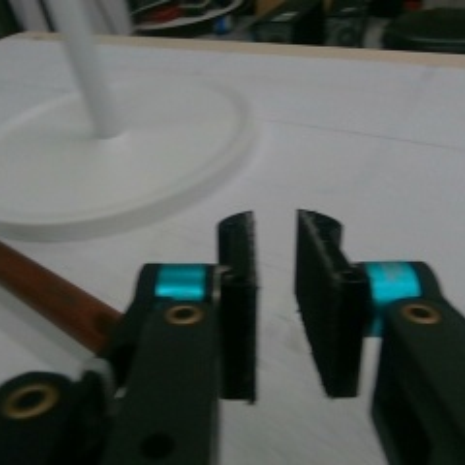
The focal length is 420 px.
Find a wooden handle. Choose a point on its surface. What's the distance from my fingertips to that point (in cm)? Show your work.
Where the fingertips would meet: pixel (265, 256), depth ≈ 11.2 cm
Wooden handle: pixel (76, 312), depth ≈ 16.7 cm
Ahead = object depth − fingertip depth = 16.7 − 11.2 = 5.5 cm
Right of the fingertips ≈ -7.1 cm
Down from the fingertips ≈ 2.6 cm
Total distance = √(ahead² + right² + down²) = √(5.5² + (-7.1)² + 2.6²) = 9.3 cm
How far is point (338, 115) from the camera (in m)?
0.305
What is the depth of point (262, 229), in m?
0.217
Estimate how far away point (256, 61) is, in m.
0.415
